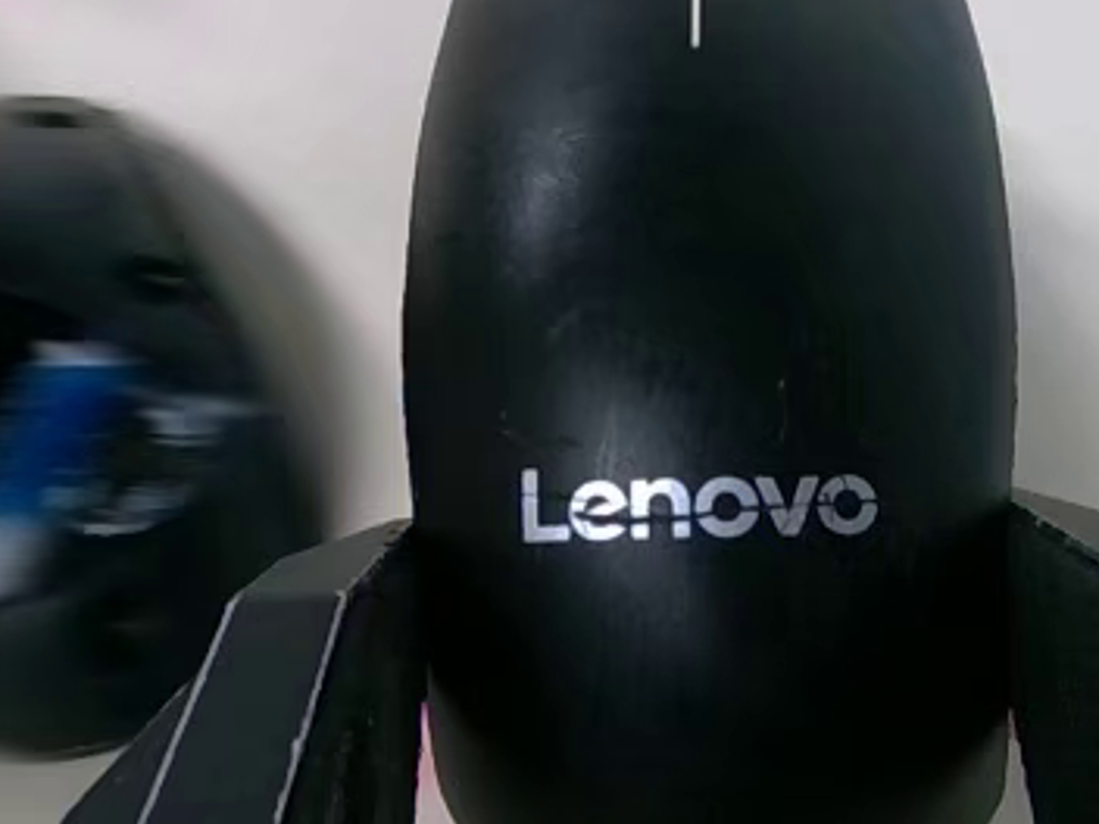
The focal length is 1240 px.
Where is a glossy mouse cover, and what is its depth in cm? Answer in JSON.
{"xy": [713, 288], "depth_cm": 8.8}
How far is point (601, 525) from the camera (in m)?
0.09
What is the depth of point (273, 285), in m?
0.18
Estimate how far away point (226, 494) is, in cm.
14.6
